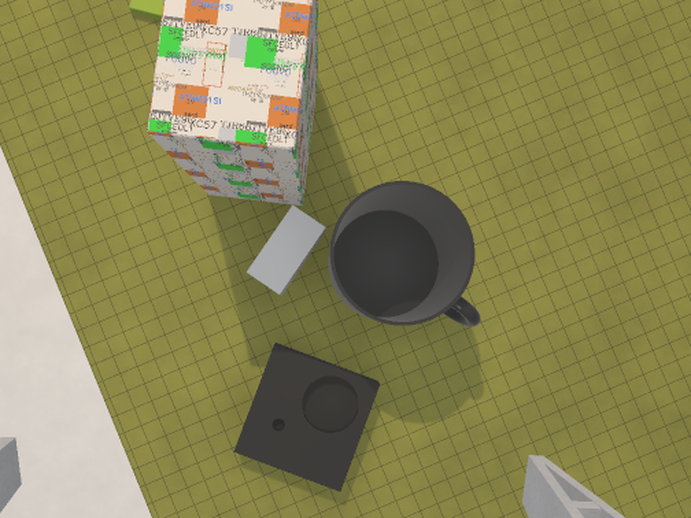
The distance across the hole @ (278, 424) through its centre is 0.010 metres.
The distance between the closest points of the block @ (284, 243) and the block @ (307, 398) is 0.039 metres.
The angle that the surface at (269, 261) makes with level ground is 0°.
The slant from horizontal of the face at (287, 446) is 0°.
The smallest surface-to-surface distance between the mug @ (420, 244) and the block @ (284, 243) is 0.009 metres.
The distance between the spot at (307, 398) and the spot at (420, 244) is 0.157 metres.
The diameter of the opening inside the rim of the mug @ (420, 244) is 0.091 metres.
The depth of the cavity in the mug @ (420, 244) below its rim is 0.100 metres.
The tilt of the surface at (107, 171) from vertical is 90°.
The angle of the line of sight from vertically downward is 5°.
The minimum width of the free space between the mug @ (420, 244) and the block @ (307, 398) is 0.046 metres.
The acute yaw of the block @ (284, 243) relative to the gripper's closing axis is 58°.
